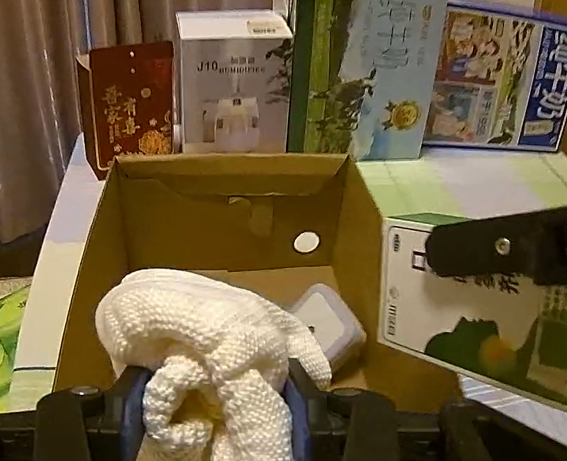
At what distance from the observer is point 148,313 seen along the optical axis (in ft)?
0.418

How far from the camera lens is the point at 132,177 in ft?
1.462

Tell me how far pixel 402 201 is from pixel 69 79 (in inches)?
48.68

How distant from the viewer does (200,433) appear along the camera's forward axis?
125mm

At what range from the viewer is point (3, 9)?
1.285m

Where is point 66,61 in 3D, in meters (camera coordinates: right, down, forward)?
(-0.657, -0.529, 1.449)

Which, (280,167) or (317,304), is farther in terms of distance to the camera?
(280,167)

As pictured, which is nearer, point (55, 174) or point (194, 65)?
point (194, 65)

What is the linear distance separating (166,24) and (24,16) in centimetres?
43.4

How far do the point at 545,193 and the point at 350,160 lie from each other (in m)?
0.411

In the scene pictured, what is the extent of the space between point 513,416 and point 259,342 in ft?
1.213

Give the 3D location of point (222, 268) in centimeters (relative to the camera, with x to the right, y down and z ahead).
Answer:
(-6.1, 3.8, 51.8)

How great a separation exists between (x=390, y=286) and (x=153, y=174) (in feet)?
0.952

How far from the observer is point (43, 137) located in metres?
1.552

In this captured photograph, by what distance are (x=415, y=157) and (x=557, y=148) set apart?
29.4cm

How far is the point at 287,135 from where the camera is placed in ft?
2.221

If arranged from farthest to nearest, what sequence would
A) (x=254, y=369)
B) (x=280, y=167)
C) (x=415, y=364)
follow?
(x=280, y=167), (x=415, y=364), (x=254, y=369)

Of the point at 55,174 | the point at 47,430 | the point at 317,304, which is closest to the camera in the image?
the point at 47,430

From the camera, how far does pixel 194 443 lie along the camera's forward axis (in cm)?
12.3

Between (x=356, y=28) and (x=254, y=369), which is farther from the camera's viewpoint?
(x=356, y=28)

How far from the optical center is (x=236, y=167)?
454mm

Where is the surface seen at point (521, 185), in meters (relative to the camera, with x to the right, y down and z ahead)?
(0.356, -0.067, 0.717)

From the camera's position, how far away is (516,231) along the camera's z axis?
0.146 metres
